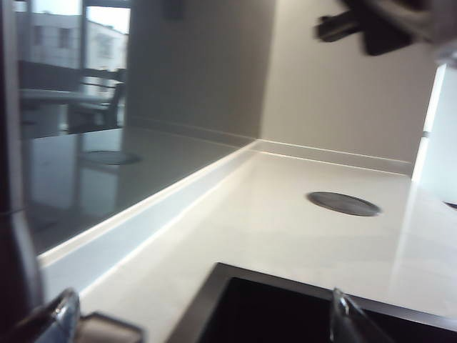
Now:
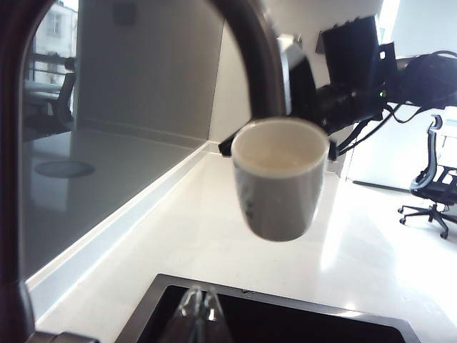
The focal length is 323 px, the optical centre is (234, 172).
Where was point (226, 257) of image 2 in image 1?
[297, 251]
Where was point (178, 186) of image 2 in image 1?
[228, 181]
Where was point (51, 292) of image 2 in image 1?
[82, 271]
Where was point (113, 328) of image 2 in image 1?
[160, 323]
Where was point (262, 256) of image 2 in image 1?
[342, 253]
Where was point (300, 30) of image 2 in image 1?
hidden
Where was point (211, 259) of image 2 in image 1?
[279, 251]
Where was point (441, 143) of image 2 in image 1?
out of view
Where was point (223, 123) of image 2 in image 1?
[273, 123]
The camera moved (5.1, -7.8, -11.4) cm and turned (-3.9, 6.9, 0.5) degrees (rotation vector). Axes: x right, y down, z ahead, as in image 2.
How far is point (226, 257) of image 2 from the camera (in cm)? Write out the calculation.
Match in image 1: (297, 251)
Lens distortion: small
With the camera's turn undone = (297, 251) rotated by (3.9, -6.9, -0.5) degrees = (257, 227)
Shift in x = 257 - 226 = 31 px
Pixels from centre = 257 - 234 = 23 px
Depth = (focal length * move right - pixels from centre * move ahead) / shift = (323 * 5.1 - 23 * (-11.4)) / 31 = (1647.3 - (-262.2)) / 31 = 1909.5 / 31 = 61.6 cm
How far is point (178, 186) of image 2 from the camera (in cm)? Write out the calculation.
Match in image 1: (228, 181)
Lens distortion: small
With the camera's turn undone = (228, 181) rotated by (3.9, -6.9, -0.5) degrees = (189, 159)
Shift in y = 159 - 186 = -27 px
Pixels from centre = 159 - 172 = -13 px
Depth = (focal length * move down - pixels from centre * move ahead) / shift = (323 * (-7.8) - (-13) * (-11.4)) / (-27) = (-2519.4 - 148.2) / (-27) = -2667.6 / (-27) = 98.8 cm
